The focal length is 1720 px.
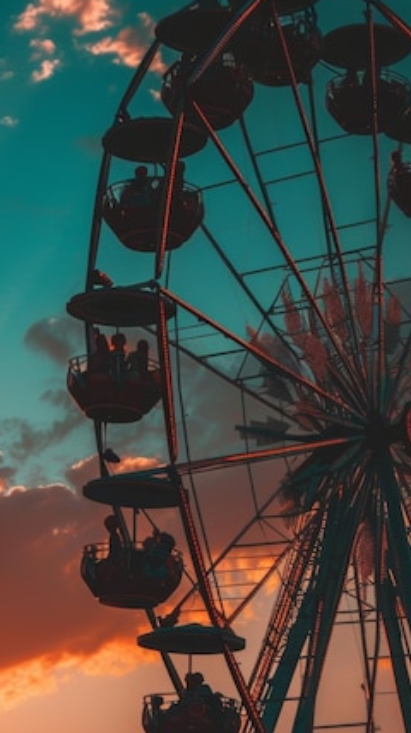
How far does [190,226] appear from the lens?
30327mm

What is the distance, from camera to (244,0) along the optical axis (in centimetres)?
3096

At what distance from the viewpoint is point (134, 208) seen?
101 feet

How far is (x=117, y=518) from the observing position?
2997 cm

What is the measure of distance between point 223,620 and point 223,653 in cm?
51

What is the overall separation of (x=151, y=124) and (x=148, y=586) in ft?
28.0

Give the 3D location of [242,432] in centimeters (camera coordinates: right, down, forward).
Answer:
(65, 116, 3037)

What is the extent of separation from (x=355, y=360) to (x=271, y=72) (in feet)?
19.1

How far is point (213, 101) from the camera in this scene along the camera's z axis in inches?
1193

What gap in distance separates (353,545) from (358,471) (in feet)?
4.35

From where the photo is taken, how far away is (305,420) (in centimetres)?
3081

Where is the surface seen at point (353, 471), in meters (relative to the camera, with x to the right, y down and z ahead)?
(2.62, 1.87, 30.57)

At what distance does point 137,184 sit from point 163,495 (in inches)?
237

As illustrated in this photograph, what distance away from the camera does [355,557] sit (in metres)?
30.9

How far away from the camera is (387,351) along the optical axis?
31.8 m

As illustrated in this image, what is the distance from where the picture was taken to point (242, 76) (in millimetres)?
30935

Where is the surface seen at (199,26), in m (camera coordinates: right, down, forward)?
(-0.11, -6.22, 31.69)

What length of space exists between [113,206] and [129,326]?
2.96m
